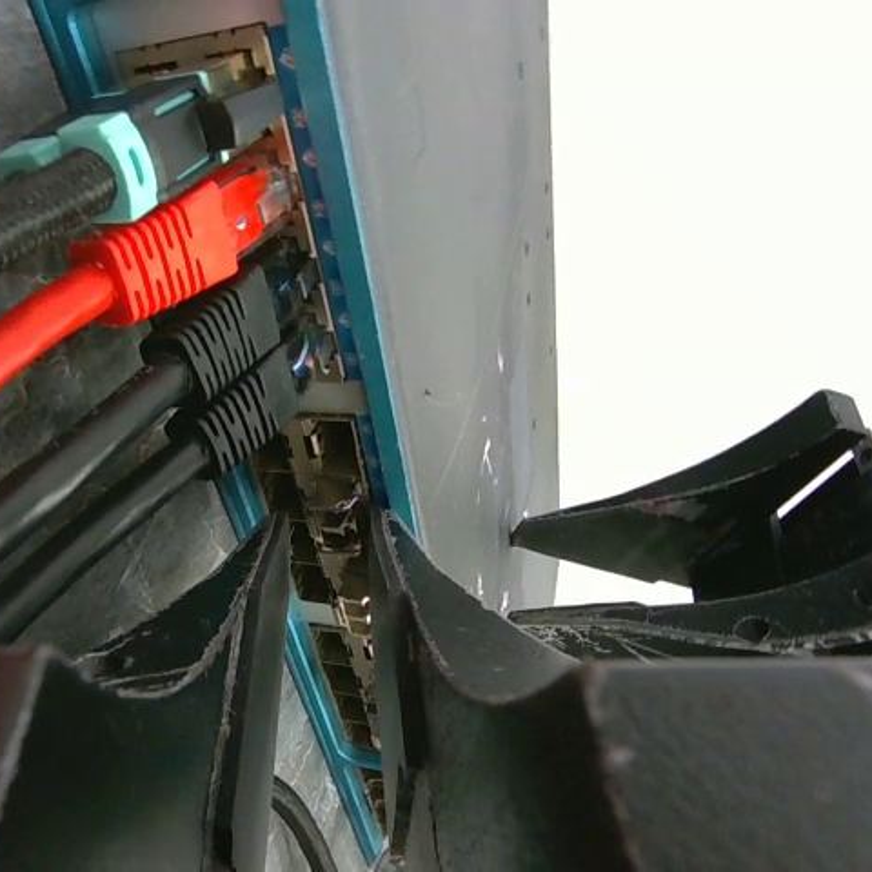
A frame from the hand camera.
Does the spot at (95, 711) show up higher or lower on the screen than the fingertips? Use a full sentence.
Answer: In the camera image, the spot at (95, 711) appears lower than the fingertips.
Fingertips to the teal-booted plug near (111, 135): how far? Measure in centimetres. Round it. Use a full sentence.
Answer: The separation between the fingertips and the teal-booted plug near (111, 135) measures 9 centimetres.
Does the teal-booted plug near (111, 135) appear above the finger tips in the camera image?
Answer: Yes.
